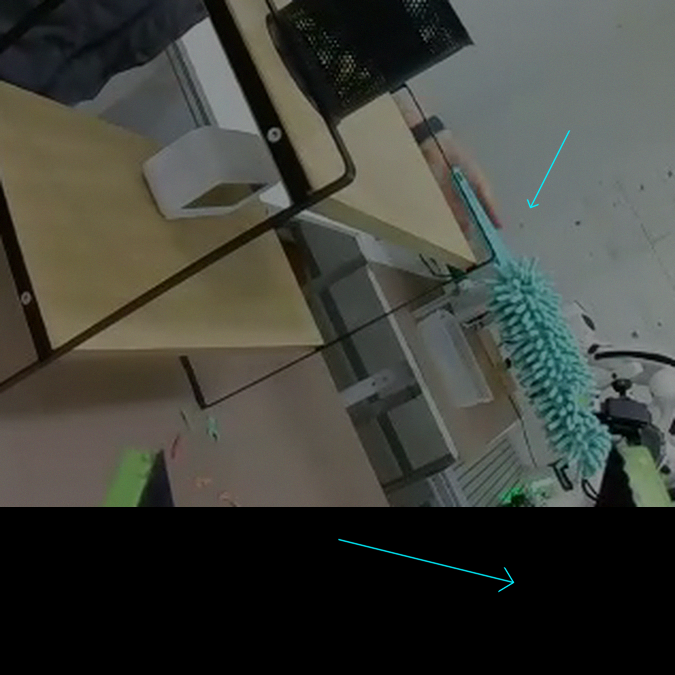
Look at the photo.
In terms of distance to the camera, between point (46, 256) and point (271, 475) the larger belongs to point (271, 475).
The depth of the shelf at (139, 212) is 58.2 cm.
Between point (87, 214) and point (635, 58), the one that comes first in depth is point (87, 214).
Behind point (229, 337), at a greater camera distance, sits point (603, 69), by 321.1 cm.
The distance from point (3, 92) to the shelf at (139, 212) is 14.2 cm.
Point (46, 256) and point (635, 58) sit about 387.5 cm from each other.
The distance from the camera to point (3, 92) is 49.5 cm.
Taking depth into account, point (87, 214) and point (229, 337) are 16.0 cm apart.
